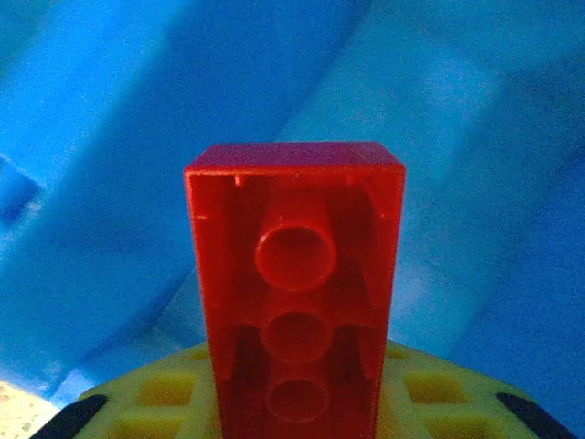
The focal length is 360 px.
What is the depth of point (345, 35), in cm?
16.9
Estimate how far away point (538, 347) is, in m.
0.12
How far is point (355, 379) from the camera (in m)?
0.06
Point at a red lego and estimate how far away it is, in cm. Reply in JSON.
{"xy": [295, 221], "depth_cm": 5.1}
